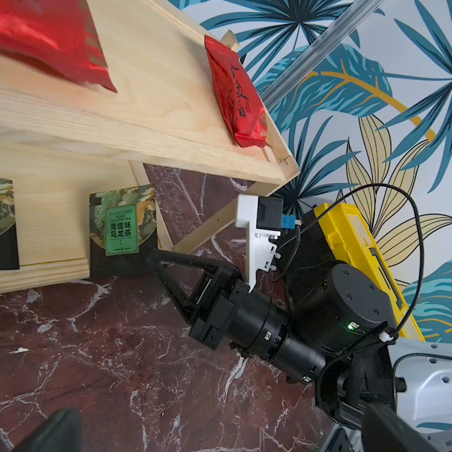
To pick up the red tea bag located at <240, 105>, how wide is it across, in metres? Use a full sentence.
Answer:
The red tea bag located at <240, 105> is roughly 0.038 metres across.
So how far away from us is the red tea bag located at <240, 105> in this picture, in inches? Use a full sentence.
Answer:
From where the picture was taken, the red tea bag located at <240, 105> is about 10.6 inches away.
